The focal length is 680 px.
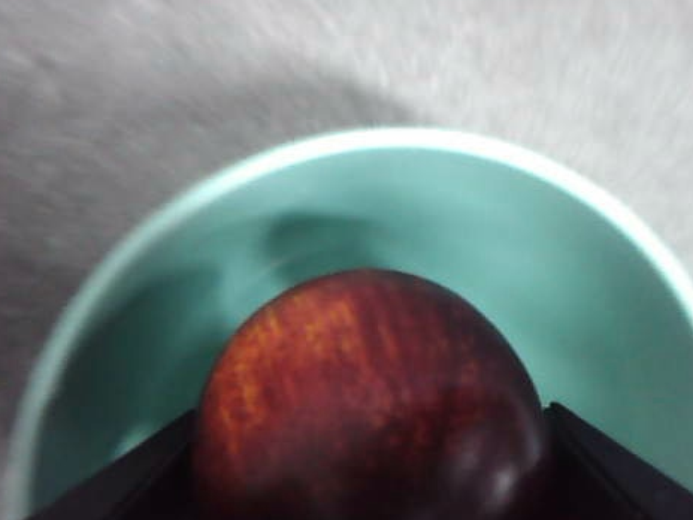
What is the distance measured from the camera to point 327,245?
0.518 ft

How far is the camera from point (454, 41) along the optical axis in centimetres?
17.0

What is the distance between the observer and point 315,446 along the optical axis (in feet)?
0.297

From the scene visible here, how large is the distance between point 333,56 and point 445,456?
11.0 centimetres

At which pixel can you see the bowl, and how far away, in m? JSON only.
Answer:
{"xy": [635, 293], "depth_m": 0.127}

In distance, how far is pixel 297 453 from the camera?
0.091 m

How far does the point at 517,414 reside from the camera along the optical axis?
3.82 inches

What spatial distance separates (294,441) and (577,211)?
0.065m

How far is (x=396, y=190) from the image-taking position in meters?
0.135

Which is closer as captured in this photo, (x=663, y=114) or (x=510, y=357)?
(x=510, y=357)

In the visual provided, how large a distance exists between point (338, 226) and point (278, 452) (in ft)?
0.225

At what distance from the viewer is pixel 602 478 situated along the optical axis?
0.093 meters

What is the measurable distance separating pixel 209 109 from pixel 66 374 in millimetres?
76

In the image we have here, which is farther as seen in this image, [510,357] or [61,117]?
[61,117]

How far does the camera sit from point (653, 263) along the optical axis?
0.121 metres

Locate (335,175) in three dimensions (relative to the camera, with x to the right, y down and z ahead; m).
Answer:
(-0.002, -0.016, 0.126)

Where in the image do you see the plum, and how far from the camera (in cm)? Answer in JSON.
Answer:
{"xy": [374, 450], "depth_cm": 8.9}

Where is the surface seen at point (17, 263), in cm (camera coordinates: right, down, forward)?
(-7.6, 0.1, 16.1)

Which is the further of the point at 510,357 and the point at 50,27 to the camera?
the point at 50,27
